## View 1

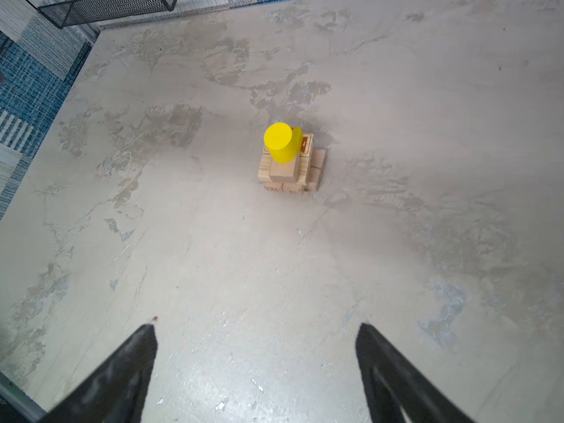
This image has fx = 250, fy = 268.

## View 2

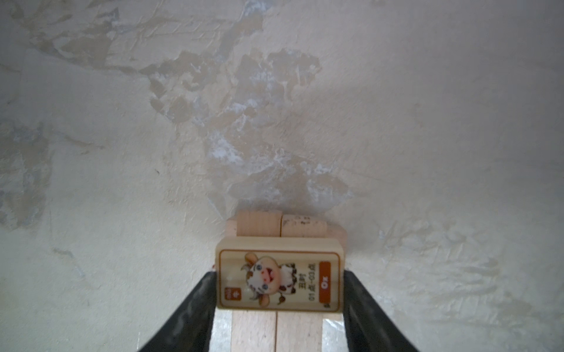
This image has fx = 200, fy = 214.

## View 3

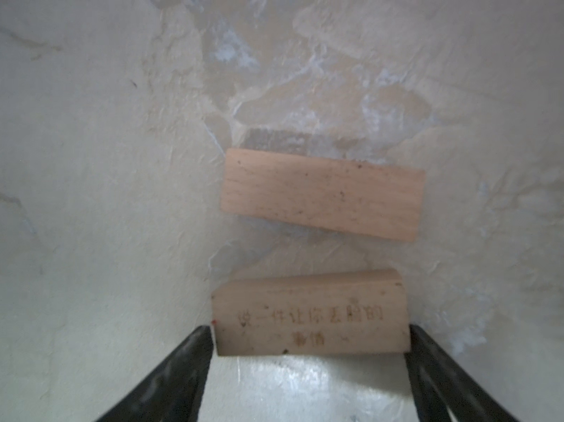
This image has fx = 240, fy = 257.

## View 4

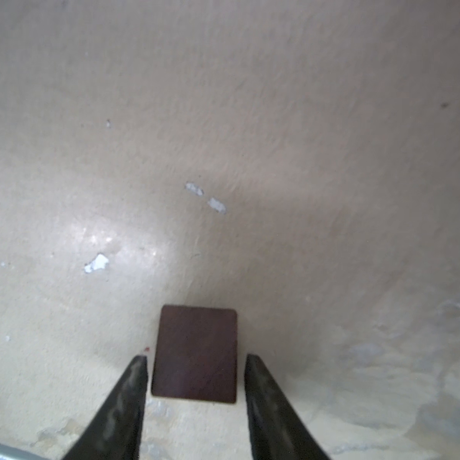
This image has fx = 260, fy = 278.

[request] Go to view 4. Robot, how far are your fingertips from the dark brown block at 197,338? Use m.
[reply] 0.012 m
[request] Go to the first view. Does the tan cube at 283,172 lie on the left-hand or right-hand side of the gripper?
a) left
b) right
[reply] b
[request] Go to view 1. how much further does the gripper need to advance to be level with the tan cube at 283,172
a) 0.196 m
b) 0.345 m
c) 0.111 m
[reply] a
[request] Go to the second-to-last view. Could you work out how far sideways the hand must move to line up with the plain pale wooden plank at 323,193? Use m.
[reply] 0.007 m right
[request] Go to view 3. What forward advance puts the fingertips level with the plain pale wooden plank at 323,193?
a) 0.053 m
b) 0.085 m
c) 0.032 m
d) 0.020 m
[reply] d
